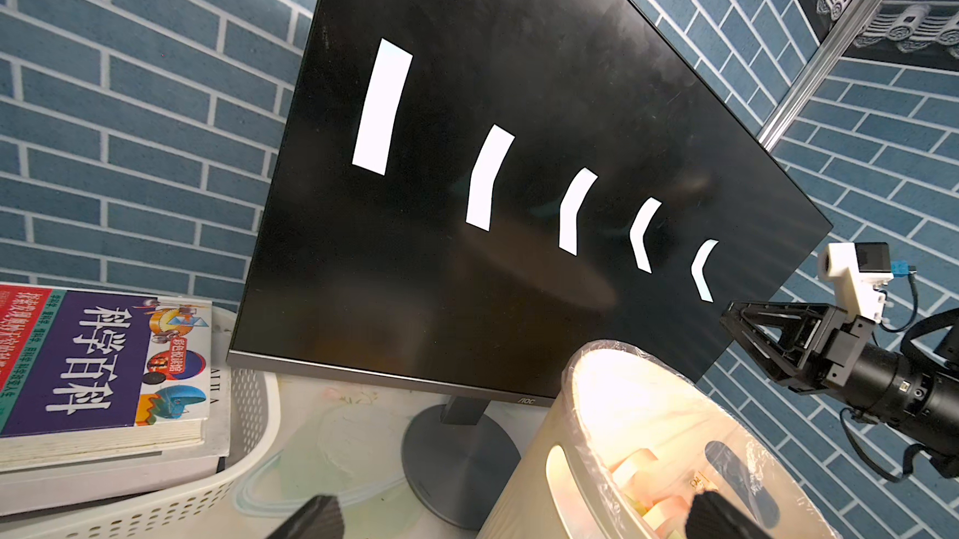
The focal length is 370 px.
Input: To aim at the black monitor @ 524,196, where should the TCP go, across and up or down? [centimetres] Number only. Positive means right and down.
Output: [+0.8, -1.3]
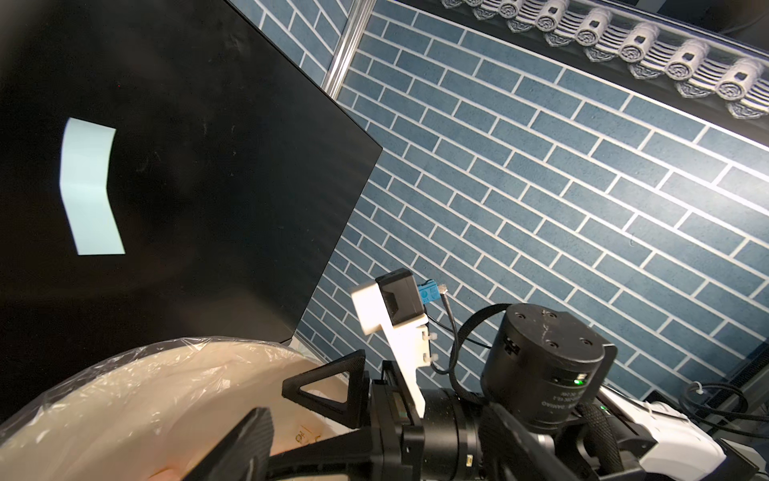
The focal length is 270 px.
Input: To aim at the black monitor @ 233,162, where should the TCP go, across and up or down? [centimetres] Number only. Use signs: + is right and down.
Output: [-11.9, -5.3]
